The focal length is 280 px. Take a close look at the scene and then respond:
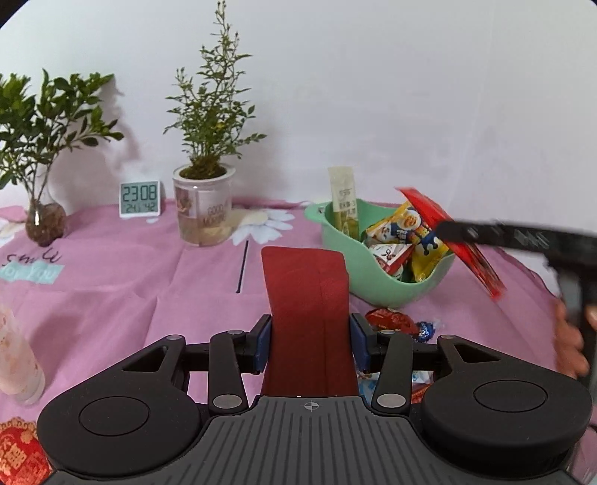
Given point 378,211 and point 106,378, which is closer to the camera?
point 106,378

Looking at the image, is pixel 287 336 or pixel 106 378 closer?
pixel 106 378

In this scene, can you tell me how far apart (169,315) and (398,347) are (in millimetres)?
290

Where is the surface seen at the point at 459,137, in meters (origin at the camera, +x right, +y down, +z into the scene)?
(0.395, -0.306, 0.608)

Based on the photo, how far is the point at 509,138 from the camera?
49.1 centimetres

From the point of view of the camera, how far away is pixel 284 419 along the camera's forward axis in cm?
5.6

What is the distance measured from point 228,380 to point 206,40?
54.8 centimetres

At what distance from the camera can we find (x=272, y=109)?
19.18 inches

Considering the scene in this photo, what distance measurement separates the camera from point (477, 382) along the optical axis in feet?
0.192

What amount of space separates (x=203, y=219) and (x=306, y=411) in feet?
1.305

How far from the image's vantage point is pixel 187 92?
1.002ft

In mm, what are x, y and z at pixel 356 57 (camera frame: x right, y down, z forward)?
(96, -398, 456)

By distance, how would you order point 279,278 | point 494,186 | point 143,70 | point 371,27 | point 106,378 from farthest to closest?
point 494,186 → point 371,27 → point 143,70 → point 279,278 → point 106,378

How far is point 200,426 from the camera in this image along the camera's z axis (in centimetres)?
5.1

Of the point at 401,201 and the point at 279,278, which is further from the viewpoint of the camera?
the point at 401,201

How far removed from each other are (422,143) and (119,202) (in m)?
0.705

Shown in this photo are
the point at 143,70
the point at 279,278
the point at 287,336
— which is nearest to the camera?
the point at 287,336

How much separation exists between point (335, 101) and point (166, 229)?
41.4 cm

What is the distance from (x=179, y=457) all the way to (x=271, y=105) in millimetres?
553

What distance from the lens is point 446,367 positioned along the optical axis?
77mm

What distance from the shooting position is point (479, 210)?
61.5cm

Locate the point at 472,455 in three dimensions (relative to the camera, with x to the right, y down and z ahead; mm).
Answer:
(34, 43, 39)

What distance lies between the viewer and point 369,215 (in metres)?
0.461
